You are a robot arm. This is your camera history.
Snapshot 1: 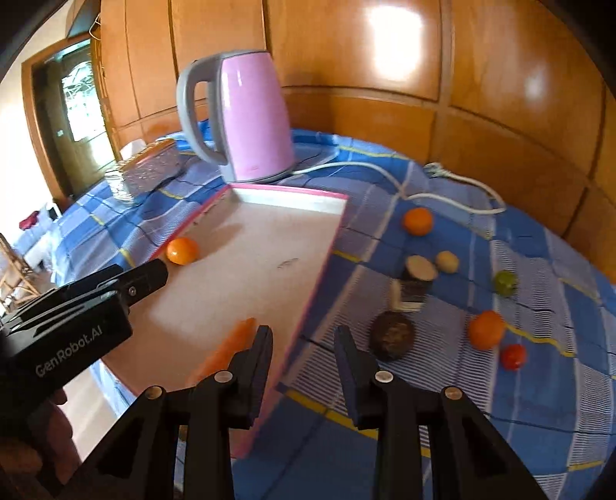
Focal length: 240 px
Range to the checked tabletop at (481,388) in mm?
approximately 146 millimeters
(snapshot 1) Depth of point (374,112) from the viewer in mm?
approximately 394 millimeters
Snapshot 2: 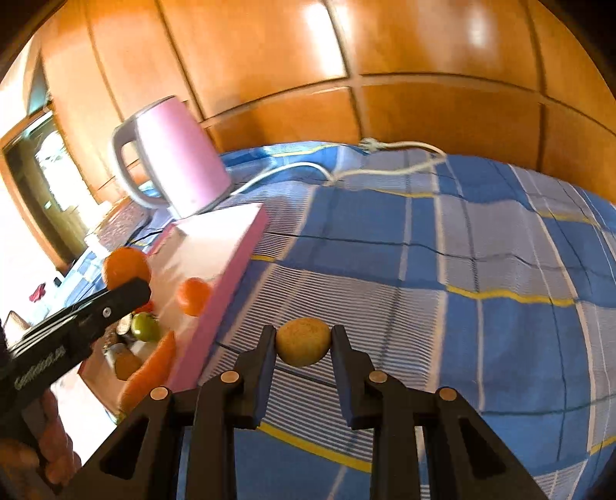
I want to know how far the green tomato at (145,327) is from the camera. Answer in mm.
approximately 208 millimeters
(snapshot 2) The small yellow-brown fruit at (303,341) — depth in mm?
approximately 108 millimeters
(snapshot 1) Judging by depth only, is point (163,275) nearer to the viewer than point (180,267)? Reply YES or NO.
YES
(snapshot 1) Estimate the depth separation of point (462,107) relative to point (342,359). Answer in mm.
approximately 199 millimeters
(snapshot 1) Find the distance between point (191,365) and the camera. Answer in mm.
approximately 174 millimeters
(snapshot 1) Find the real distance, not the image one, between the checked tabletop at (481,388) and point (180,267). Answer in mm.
approximately 344 millimeters
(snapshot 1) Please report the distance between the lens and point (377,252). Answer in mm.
approximately 268 millimeters
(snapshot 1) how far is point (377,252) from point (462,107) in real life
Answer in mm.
approximately 357 millimeters
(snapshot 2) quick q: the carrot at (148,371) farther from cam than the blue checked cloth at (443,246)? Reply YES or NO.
NO
